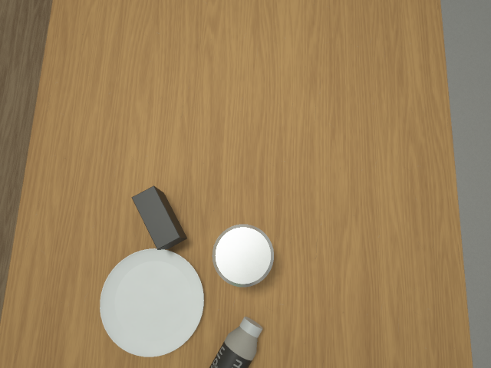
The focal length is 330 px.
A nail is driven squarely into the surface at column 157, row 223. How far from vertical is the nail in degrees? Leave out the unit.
0

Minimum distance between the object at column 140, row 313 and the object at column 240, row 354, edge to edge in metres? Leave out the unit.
0.043

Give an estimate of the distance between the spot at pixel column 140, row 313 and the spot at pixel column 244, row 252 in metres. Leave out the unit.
0.204

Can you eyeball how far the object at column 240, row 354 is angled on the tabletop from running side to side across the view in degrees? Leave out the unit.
59

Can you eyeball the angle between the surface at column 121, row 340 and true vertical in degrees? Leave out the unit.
65

